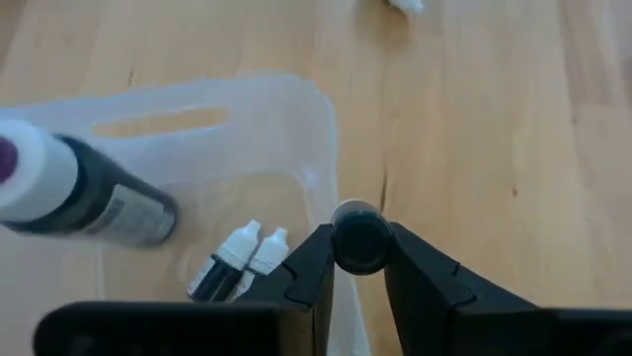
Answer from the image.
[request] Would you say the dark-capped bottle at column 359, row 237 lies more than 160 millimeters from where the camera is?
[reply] no
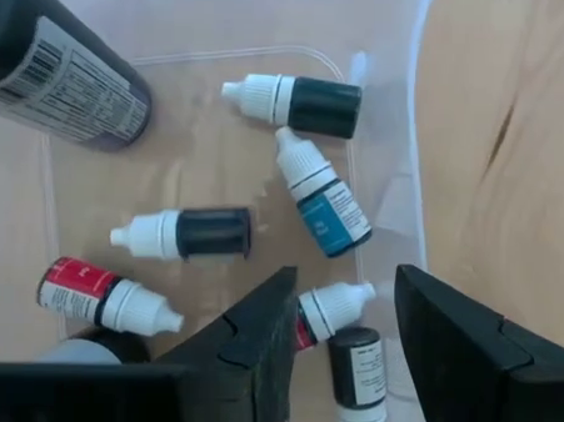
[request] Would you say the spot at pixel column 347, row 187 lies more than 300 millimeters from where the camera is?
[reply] no
